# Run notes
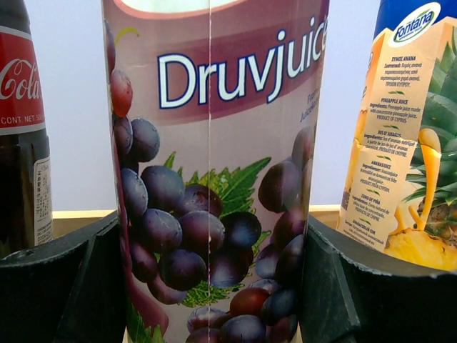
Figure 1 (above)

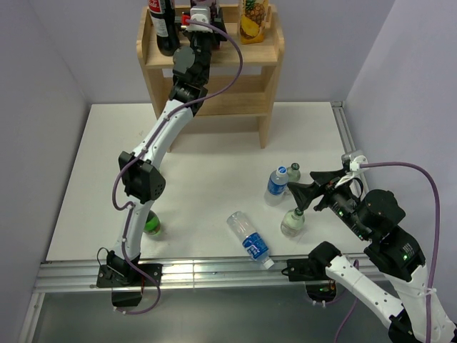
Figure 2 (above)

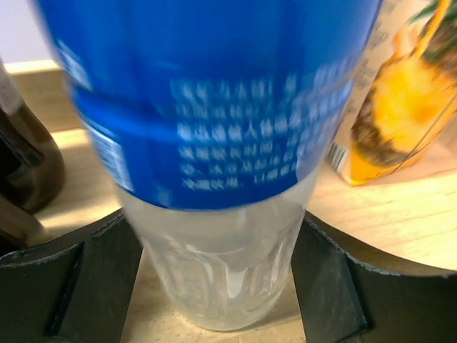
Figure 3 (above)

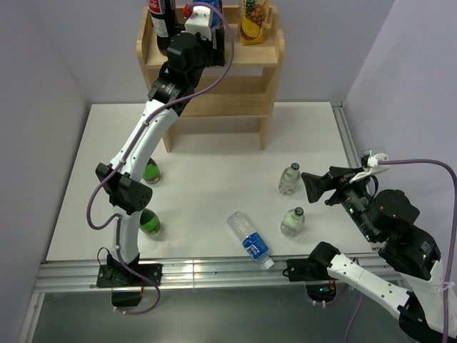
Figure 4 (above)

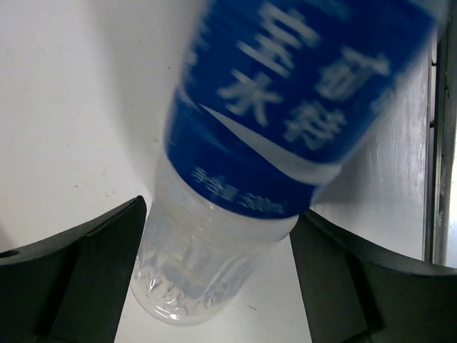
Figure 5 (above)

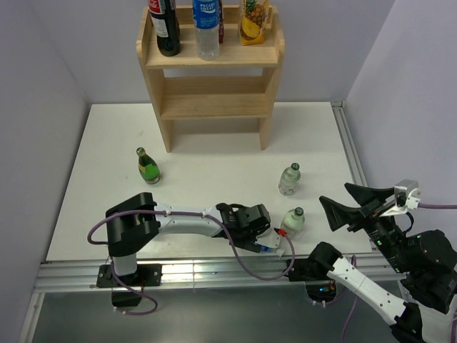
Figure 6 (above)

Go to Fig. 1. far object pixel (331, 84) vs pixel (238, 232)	Pixel (331, 84)
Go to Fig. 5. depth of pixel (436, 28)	9.5 centimeters
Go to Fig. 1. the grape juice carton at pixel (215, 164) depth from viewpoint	7.0 centimeters
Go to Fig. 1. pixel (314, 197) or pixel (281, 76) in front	Pixel (281, 76)
